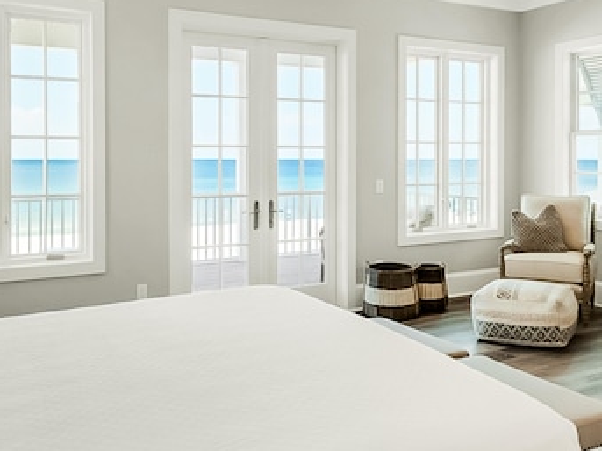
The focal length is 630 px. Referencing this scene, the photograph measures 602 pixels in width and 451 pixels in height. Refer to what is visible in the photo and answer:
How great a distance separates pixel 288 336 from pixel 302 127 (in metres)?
3.17

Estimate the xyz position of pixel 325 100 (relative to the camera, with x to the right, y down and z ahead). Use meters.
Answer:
(0.21, -1.04, 5.25)

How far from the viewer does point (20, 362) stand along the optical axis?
2.01 m

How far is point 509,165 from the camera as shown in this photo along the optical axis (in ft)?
19.7

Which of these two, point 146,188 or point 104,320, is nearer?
point 104,320

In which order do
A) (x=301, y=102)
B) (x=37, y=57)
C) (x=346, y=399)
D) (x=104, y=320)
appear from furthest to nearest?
1. (x=301, y=102)
2. (x=37, y=57)
3. (x=104, y=320)
4. (x=346, y=399)

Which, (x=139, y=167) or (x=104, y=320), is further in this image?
(x=139, y=167)

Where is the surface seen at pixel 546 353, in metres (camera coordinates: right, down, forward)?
(1.62, 0.84, 4.09)

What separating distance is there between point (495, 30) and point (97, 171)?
3815mm

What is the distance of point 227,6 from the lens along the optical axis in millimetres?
4710

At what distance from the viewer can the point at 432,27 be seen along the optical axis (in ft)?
18.0

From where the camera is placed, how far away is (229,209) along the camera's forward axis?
16.3ft

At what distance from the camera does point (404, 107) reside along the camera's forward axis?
214 inches

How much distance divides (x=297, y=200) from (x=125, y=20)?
187cm

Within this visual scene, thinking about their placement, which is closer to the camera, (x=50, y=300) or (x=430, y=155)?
(x=50, y=300)

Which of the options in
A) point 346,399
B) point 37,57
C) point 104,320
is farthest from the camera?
point 37,57

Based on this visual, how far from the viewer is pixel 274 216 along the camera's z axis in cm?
510

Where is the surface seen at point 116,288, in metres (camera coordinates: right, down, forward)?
(-1.26, 0.43, 4.53)

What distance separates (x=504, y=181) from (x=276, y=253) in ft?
7.91

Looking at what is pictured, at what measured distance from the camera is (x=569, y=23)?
5440mm

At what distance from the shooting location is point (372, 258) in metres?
5.42

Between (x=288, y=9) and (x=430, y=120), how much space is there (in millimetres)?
1658

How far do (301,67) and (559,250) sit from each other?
256 centimetres
